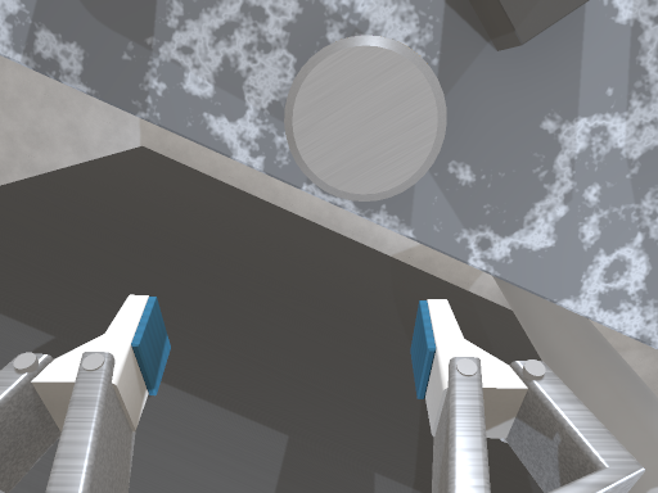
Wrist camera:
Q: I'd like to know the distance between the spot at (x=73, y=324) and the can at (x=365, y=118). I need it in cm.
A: 51.2 cm
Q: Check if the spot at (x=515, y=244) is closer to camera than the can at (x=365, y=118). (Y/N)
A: N
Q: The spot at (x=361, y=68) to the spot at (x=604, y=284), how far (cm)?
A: 24.1 cm
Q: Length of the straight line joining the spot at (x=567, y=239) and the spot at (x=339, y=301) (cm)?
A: 64.3 cm
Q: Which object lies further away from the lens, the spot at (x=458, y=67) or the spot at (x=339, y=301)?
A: the spot at (x=339, y=301)
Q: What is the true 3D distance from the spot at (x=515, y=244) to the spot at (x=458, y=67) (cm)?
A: 11.9 cm
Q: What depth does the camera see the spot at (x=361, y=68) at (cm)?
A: 20.1 cm
